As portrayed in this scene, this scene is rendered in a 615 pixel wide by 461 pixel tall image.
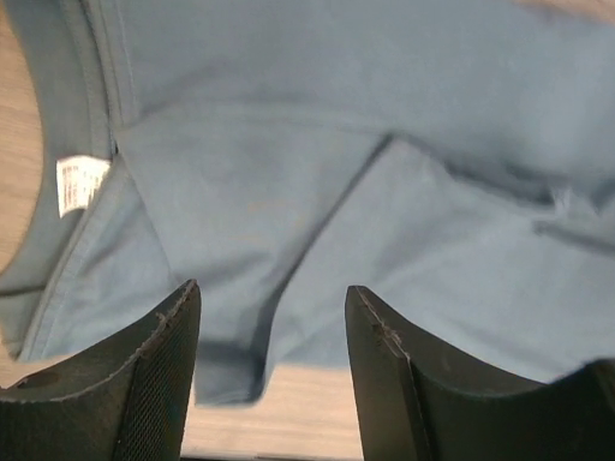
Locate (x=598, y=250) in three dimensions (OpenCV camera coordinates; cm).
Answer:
(19.4, 1.3, 32.1)

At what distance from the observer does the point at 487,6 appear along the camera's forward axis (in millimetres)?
228

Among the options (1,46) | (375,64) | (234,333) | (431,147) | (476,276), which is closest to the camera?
(1,46)

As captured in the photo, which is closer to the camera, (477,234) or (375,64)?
(375,64)

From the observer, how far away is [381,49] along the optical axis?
0.225 m

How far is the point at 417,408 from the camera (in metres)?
0.074

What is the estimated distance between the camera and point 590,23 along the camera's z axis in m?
0.245

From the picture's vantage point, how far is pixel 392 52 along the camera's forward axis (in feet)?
0.743

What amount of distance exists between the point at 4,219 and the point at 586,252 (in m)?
0.346

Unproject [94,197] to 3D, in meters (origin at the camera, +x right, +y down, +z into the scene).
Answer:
(-0.102, -0.016, 0.220)

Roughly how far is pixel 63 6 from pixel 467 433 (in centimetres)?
20.8

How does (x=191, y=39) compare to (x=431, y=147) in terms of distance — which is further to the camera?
(x=431, y=147)

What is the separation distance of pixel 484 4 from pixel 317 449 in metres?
0.307

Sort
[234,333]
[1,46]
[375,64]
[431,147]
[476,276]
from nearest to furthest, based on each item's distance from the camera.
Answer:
[1,46] → [375,64] → [431,147] → [234,333] → [476,276]

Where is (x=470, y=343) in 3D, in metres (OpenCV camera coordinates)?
(0.114, 0.080, 0.334)

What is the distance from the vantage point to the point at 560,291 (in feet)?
1.087

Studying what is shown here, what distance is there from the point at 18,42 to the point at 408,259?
0.226 m

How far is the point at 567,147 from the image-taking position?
10.88 inches

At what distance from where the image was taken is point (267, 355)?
28.9 cm

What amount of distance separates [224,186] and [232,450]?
0.655 feet

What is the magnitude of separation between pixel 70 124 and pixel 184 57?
0.059 m

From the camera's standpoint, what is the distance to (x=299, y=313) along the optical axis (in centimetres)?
28.4

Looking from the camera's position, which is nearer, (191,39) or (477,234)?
(191,39)
